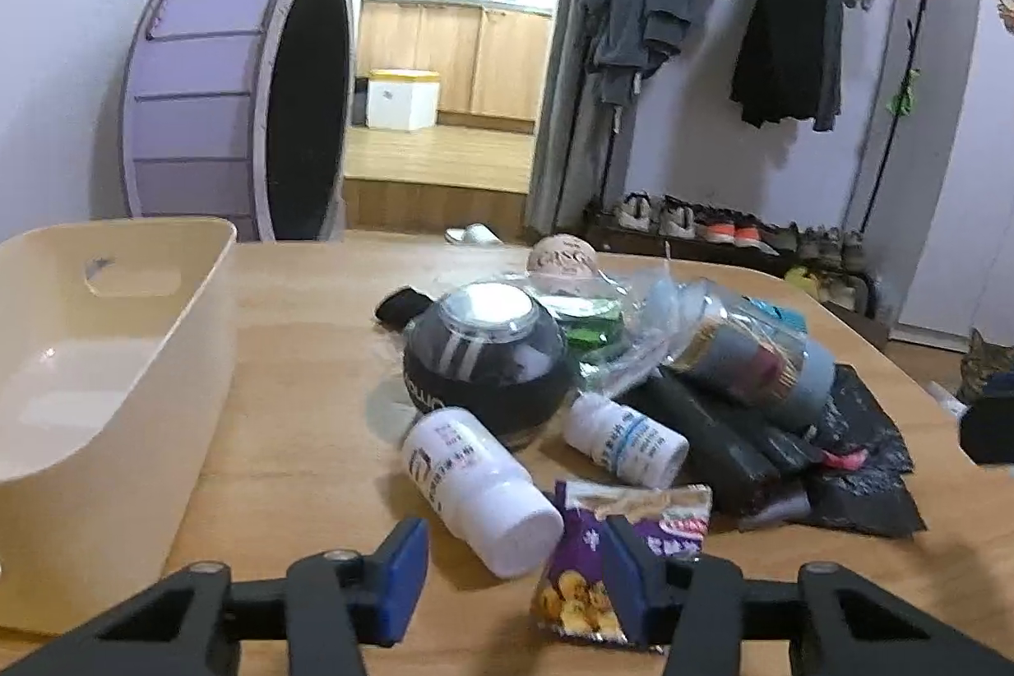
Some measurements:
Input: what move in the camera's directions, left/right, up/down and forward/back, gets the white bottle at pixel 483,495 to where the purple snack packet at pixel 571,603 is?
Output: Right 1.1 in, then down 1.4 in, then back 0.0 in
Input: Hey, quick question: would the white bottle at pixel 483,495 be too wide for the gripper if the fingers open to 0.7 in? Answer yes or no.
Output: Yes
